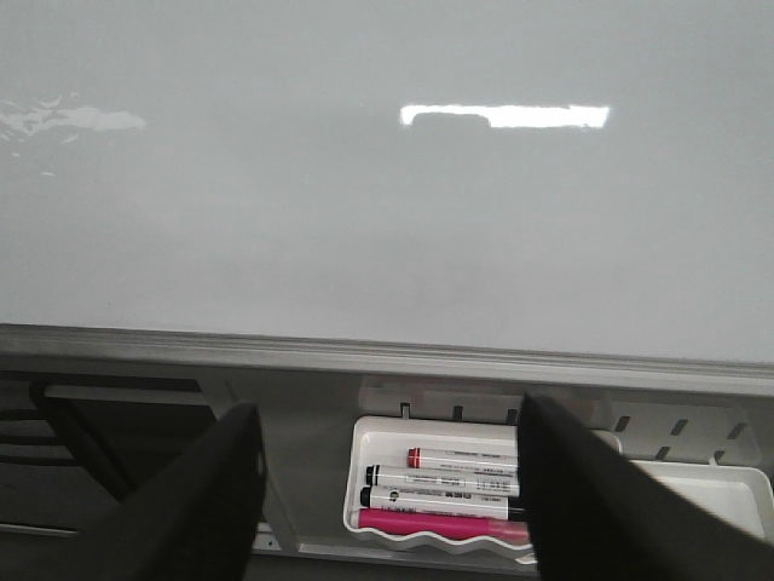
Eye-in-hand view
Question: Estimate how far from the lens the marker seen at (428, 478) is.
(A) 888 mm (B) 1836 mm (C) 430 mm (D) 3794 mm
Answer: C

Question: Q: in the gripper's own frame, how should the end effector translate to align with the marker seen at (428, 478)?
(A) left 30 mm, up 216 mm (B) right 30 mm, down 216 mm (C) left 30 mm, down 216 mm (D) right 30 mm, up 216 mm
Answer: B

